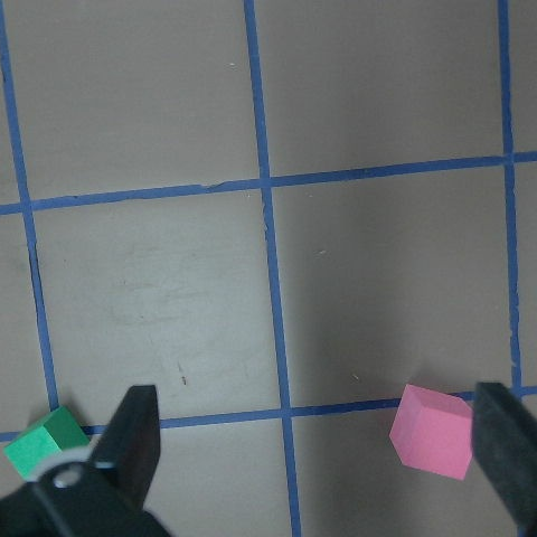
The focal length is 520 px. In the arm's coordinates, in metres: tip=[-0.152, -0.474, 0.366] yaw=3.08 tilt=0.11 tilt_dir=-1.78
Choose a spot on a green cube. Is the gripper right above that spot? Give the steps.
Green cube: pixel (56, 433)
Spot straight below the gripper: (292, 270)
Offset right in the picture ≈ -0.230 m
Offset up in the picture ≈ -0.150 m
Picture right, in the arm's axes = (cos(yaw), sin(yaw)) = (cos(3.08), sin(3.08)) = (-0.998, 0.062)
Picture up, in the arm's axes = (-sin(yaw), cos(yaw)) = (-0.062, -0.998)
Move = offset right × picture right + offset up × picture up = -0.230 × (-0.998, 0.062) + (-0.150) × (-0.062, -0.998) = (0.239, 0.135) m
New position = tip + move = (-0.152, -0.474) + (0.239, 0.135) = (0.087, -0.339) m
Length of the move = √(0.239² + 0.135²) = 0.274 m
Lined up (within 0.02 m)? 0.274 ≥ 0.02, so no
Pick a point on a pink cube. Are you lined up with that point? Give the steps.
Pink cube: pixel (433, 420)
Spot straight below the gripper: (292, 270)
Offset right in the picture ≈ 0.123 m
Offset up in the picture ≈ -0.132 m
Picture right, in the arm's axes = (cos(yaw), sin(yaw)) = (cos(3.08), sin(3.08)) = (-0.998, 0.062)
Picture up, in the arm's axes = (-sin(yaw), cos(yaw)) = (-0.062, -0.998)
Move = offset right × picture right + offset up × picture up = 0.123 × (-0.998, 0.062) + (-0.132) × (-0.062, -0.998) = (-0.115, 0.139) m
New position = tip + move = (-0.152, -0.474) + (-0.115, 0.139) = (-0.267, -0.335) m
Length of the move = √((-0.115)² + 0.139²) = 0.180 m
Lined up (within 0.02 m)? 0.180 ≥ 0.02, so no
